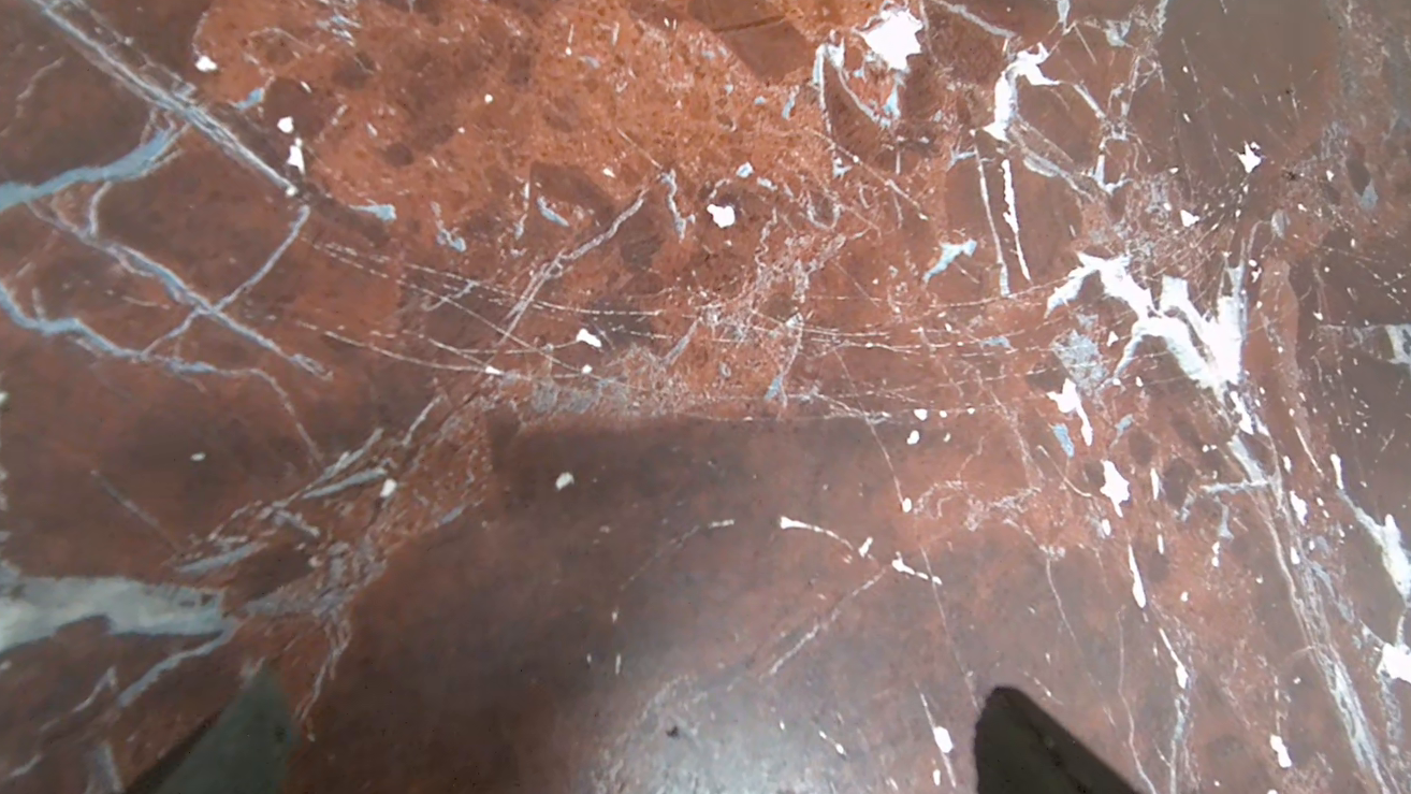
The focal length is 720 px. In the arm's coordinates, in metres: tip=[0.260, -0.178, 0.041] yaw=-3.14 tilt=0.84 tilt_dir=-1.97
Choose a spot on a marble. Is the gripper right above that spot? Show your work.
Marble: pixel (655, 227)
Spot straight below the gripper: (549, 686)
Offset right in the image ≈ 0.020 m
Offset up in the image ≈ 0.082 m
Image right, in the arm's axes = (cos(yaw), sin(yaw)) = (cos(-3.14), sin(-3.14)) = (-1.000, -0.002)
Image up, in the arm's axes = (-sin(yaw), cos(yaw)) = (0.002, -1.000)
Move = offset right * image right + offset up * image up = 0.020 * (-1.000, -0.002) + 0.082 * (0.002, -1.000) = (-0.020, -0.082) m
Target = tip + move = (0.260, -0.178) + (-0.020, -0.082) = (0.240, -0.260) m
Distance to move = sqrt((-0.020)^2 + (-0.082)^2) = 0.084 m
Lined up (within 0.02 m)? 0.084 >= 0.02, so no
